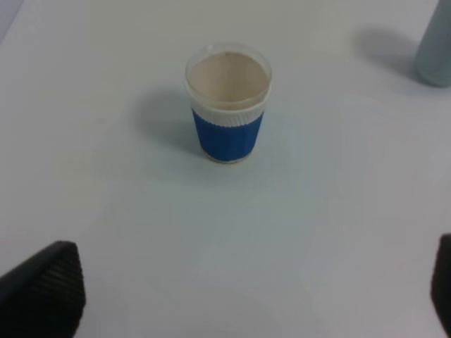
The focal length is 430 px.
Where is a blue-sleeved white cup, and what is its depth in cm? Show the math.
Location: (229, 75)
Edge pixels: (228, 43), (228, 163)
Apparent size = 163 - 43 = 120 px
True size ~ 11.3 cm
Distance = focal length * true size / apparent size = 430 * 11.3 / 120 = 40.5 cm
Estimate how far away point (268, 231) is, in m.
0.378
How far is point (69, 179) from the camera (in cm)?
41.2
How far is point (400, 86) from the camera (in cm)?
49.7
